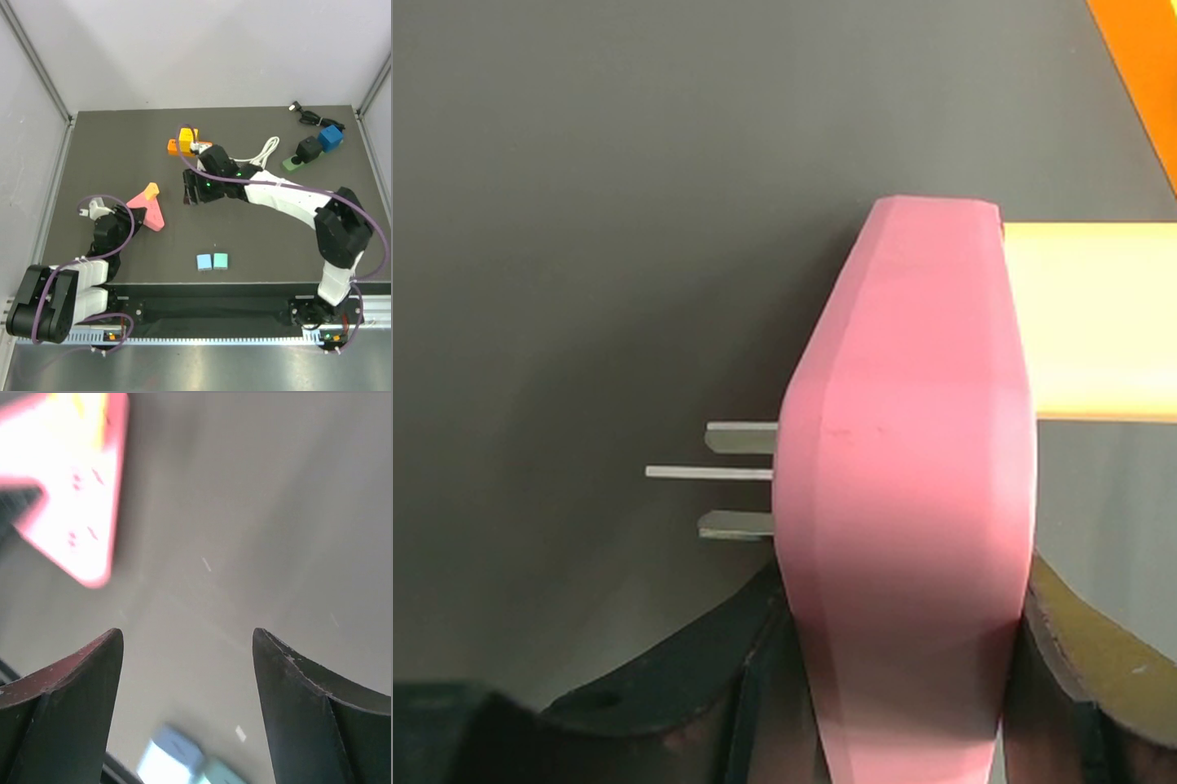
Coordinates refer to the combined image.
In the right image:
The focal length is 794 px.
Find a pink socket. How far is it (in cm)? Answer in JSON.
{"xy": [912, 430], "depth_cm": 9.3}
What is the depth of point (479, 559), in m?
0.133
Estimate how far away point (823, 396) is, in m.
0.095
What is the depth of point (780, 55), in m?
0.189
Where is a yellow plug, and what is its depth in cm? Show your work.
Location: (1107, 322)
Edge pixels: (1103, 224), (1103, 419)
Span in the image = 419 − 224 = 195 px
True span ≈ 4.2 cm
Distance from the camera = focal length × true span / span in the image = 794 × 4.2 / 195 = 17.1 cm
